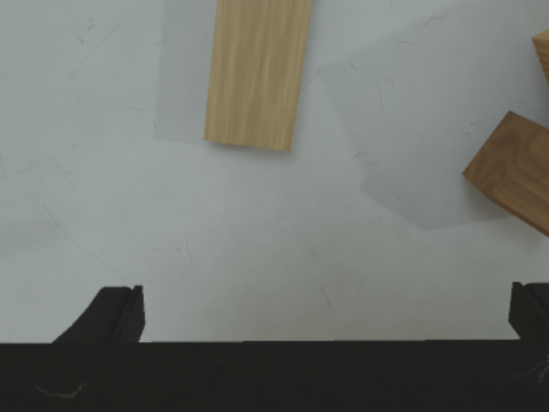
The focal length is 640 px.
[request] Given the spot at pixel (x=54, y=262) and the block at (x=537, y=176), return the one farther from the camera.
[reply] The spot at pixel (x=54, y=262).
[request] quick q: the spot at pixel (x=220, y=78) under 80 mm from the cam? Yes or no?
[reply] No.
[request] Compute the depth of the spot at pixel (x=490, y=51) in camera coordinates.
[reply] 200 mm or so.
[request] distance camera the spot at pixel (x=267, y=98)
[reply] Roughly 189 mm.
